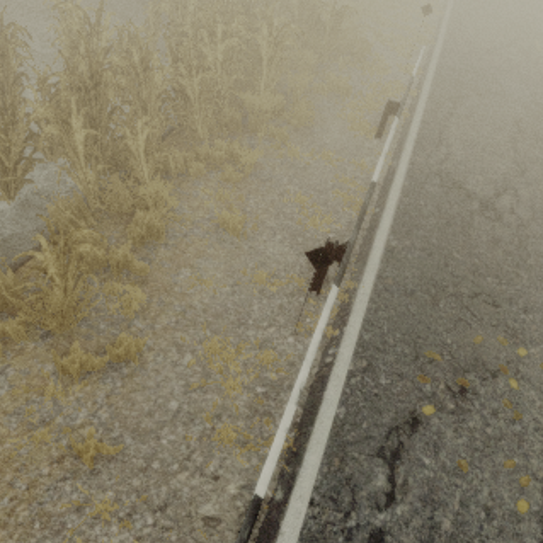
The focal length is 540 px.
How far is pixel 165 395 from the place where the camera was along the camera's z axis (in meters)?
5.88

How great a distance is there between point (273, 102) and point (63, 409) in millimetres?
7031

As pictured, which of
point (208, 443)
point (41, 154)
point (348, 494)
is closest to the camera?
point (348, 494)

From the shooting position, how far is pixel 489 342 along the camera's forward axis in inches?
270

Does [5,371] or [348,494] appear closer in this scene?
[348,494]

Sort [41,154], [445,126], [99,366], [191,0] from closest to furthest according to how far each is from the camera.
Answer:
[99,366], [41,154], [191,0], [445,126]

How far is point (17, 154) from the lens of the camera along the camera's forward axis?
24.5 ft

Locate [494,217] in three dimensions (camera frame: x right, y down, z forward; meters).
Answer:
(3.98, -0.98, 9.16)

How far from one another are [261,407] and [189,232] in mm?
2880

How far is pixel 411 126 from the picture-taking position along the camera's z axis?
37.4ft

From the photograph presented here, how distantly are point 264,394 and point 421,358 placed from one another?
1.95 metres

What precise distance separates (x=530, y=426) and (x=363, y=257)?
3.17m

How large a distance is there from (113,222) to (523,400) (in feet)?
18.8

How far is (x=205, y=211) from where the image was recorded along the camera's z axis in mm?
8154

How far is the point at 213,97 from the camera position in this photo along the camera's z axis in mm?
10088

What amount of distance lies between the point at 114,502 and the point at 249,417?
1.44 metres

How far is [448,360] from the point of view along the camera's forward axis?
6.56m

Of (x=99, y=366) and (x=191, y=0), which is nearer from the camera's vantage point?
(x=99, y=366)

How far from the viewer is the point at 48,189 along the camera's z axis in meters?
8.32

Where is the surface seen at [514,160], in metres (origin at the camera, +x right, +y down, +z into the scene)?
(5.28, -2.41, 10.98)

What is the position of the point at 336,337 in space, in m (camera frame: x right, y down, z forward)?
(0.82, 0.79, 6.67)

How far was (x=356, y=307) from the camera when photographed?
7.05m

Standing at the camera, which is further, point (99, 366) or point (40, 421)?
point (99, 366)
